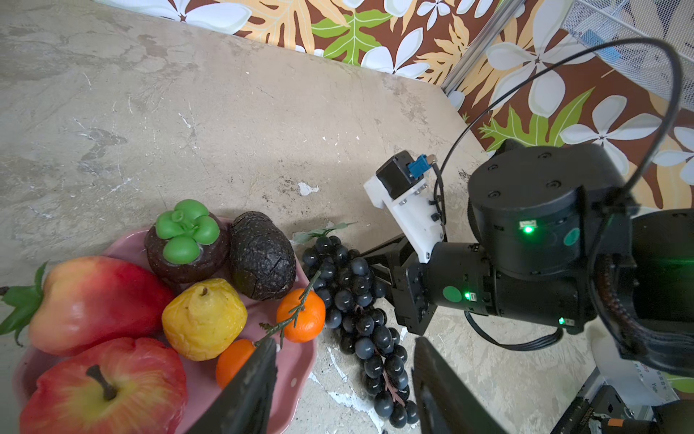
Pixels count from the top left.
Which of the lemon or the green-topped mangosteen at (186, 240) survives longer if the picture is cropped upward from its bottom?
Options: the lemon | the green-topped mangosteen
the green-topped mangosteen
Would a leftward sideways sweep of the gripper, in the camera's view, be the direction that could clip the avocado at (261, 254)?
Options: yes | no
yes
Would turning the camera right swing it away from or toward the green-topped mangosteen?
Options: away from | toward
away from
